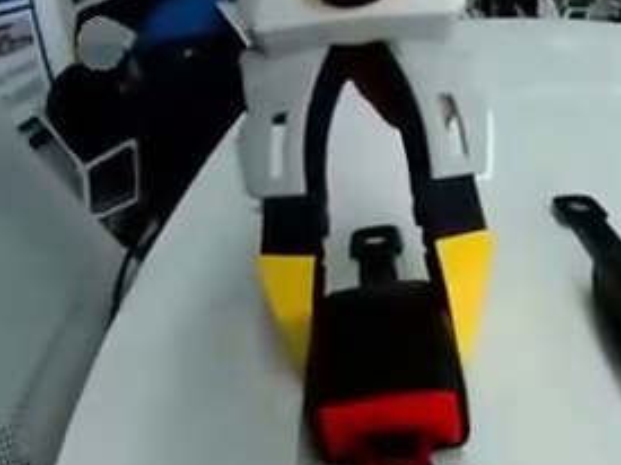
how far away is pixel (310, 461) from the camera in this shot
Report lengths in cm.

15 cm

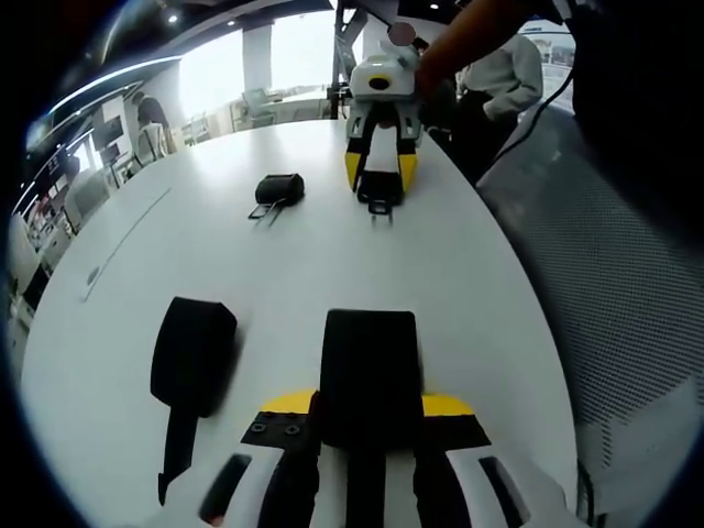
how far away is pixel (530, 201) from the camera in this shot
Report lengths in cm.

21 cm

